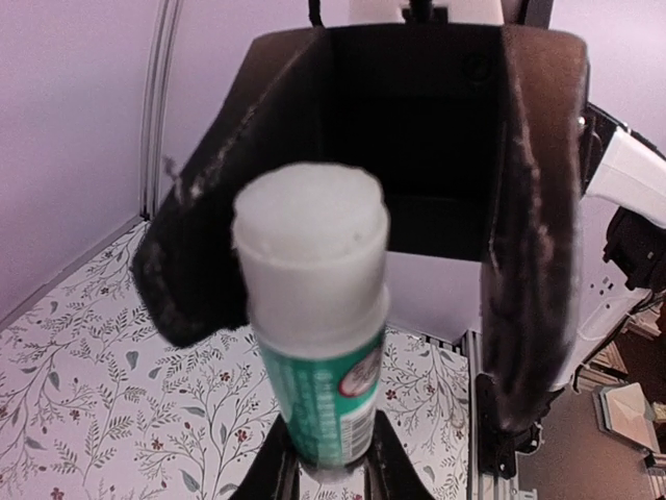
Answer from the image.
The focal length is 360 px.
> how far between the spot at pixel column 177, row 99 and the glue stick at column 317, row 345
about 67.8 cm
> how far between the spot at pixel column 487, row 151 and the spot at pixel column 508, row 453
about 55.8 cm
> how far between the spot at pixel column 128, row 316 and the spot at pixel column 73, row 329
about 9.2 cm
> how far between the spot at pixel column 283, row 136 and the spot at pixel column 277, row 143
about 0.3 cm
> Which object, the glue stick at column 317, row 345 or the spot at pixel column 73, row 329, has more distance to the camera?
the spot at pixel column 73, row 329
> Is the spot at pixel column 283, row 136 nearer the camera than the spot at pixel column 128, row 316, or is it the reverse?
the spot at pixel column 283, row 136
